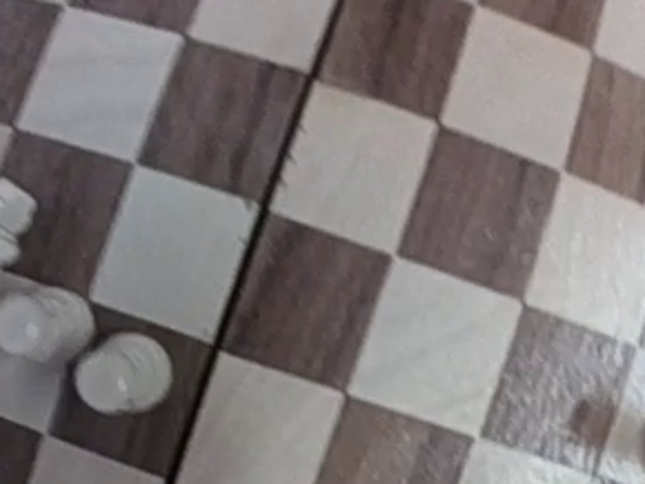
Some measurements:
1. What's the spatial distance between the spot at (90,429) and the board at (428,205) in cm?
8.6 centimeters.
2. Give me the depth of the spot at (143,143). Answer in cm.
15.9 centimeters.
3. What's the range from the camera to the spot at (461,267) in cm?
16.0 centimeters.
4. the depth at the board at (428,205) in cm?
16.0 centimeters.
